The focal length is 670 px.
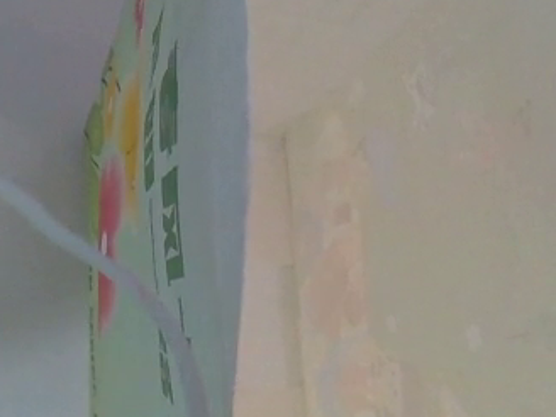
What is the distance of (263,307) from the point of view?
340 mm

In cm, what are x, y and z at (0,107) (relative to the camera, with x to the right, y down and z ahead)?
(-13.7, -5.0, 32.1)

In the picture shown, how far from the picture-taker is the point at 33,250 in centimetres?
31.8

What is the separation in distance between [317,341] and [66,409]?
0.132m

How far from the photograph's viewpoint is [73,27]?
34.2 cm

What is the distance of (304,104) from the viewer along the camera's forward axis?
33.3cm

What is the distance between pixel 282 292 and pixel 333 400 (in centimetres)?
6.2

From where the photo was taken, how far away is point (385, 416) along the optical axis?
1.080 ft

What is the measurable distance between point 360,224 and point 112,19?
16.8 centimetres

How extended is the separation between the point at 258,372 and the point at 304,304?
4.3 centimetres

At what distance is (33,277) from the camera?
31.6 cm

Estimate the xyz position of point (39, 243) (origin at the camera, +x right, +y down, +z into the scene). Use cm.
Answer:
(-11.8, 1.7, 32.0)

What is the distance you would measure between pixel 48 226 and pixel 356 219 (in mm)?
153

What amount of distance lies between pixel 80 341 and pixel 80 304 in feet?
0.061

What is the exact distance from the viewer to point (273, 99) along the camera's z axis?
0.317m

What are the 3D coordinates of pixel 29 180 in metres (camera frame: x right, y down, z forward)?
(-0.123, -0.014, 0.322)

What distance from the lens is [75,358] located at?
0.319 metres

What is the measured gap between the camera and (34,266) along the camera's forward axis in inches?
12.47
